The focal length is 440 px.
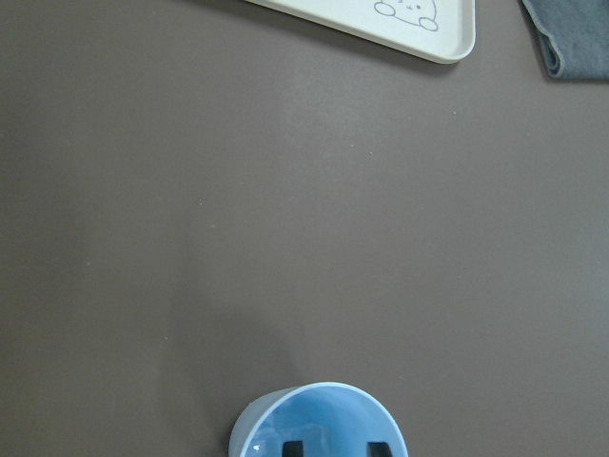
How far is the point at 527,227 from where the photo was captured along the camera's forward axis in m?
0.354

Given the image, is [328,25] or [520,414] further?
[328,25]

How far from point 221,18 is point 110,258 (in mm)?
187

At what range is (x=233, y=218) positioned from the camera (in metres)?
0.282

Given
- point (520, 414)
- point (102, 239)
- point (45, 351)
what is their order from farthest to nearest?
point (520, 414)
point (102, 239)
point (45, 351)

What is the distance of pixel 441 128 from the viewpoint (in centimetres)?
35.3

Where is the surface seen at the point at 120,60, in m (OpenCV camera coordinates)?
(-0.119, -0.110, 0.286)

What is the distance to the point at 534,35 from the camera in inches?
16.35

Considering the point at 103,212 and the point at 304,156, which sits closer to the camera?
the point at 103,212

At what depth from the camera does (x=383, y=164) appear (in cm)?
32.7

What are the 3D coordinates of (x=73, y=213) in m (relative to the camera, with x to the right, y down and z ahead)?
(-0.133, -0.010, 0.254)

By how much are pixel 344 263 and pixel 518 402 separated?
15.8cm

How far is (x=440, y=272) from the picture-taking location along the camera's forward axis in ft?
1.045

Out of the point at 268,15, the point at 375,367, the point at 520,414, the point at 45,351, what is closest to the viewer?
the point at 45,351

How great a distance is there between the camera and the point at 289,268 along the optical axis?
0.286 m

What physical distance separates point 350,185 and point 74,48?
0.200 meters

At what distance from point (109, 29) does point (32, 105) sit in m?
0.072

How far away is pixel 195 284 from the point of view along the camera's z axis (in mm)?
265

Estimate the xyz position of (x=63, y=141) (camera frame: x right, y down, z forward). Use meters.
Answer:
(-0.144, -0.053, 0.263)

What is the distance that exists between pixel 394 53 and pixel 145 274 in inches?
10.09

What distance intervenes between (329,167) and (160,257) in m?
0.130

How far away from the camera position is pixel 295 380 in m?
0.269

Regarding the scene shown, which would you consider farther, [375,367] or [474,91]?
[474,91]
